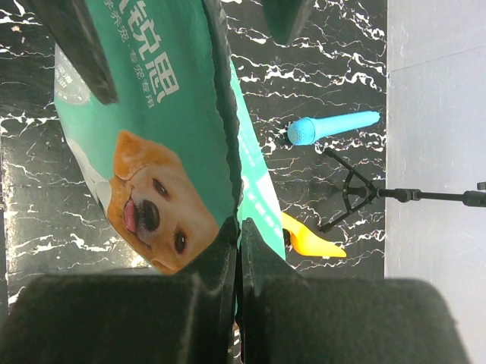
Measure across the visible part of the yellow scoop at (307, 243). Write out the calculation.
Real size ≈ 4.3 cm
Edge pixels: (301, 254), (314, 234)
Size in pixels = sqrt((314 - 301)^2 + (254 - 234)^2) = 24 px
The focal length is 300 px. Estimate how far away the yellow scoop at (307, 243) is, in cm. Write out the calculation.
Depth = focal length * real size / size in pixels = 300 * 4.3 / 24 = 53.8 cm
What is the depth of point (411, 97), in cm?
63.2
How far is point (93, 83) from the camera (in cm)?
7.9
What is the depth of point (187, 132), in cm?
14.0
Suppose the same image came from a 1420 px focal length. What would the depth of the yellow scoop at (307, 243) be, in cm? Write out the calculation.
Depth = focal length * real size / size in pixels = 1420 * 4.3 / 24 = 254.4 cm
